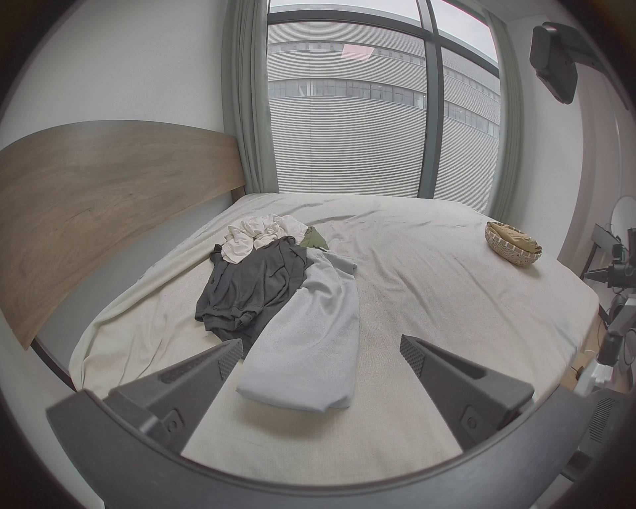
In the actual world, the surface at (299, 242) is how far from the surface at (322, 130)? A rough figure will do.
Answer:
Just about 120cm.
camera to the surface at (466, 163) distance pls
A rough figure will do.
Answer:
Roughly 119cm.
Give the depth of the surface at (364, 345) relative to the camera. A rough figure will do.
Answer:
Its depth is about 25cm.
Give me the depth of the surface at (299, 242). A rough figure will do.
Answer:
Close to 51cm.
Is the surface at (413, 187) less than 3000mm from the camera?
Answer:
Yes
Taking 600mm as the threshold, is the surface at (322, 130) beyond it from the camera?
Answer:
Yes
